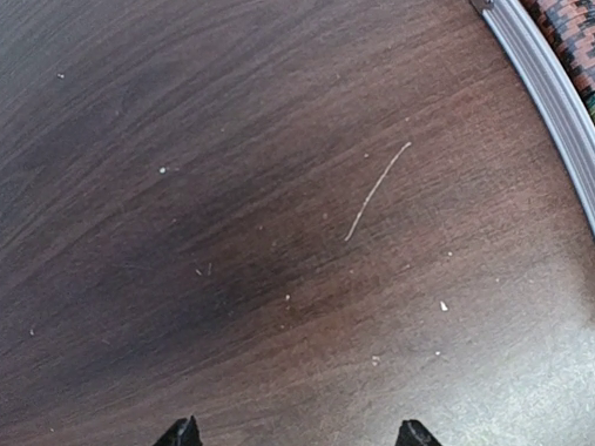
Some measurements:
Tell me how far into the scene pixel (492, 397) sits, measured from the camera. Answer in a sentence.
Pixel (492, 397) lies at roughly 15.9 centimetres from the camera.
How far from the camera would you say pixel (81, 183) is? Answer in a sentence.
Relative to the camera, pixel (81, 183) sits at a depth of 20.2 centimetres.
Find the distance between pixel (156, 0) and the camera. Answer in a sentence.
The camera is separated from pixel (156, 0) by 21.0 centimetres.
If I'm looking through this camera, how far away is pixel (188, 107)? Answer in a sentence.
Along the camera's viewing axis, pixel (188, 107) is 19.7 centimetres out.
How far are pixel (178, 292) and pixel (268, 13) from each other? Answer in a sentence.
A straight line from pixel (178, 292) to pixel (268, 13) would be 15.6 centimetres long.
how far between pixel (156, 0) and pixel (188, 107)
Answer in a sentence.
Taking depth into account, pixel (156, 0) and pixel (188, 107) are 8.5 centimetres apart.
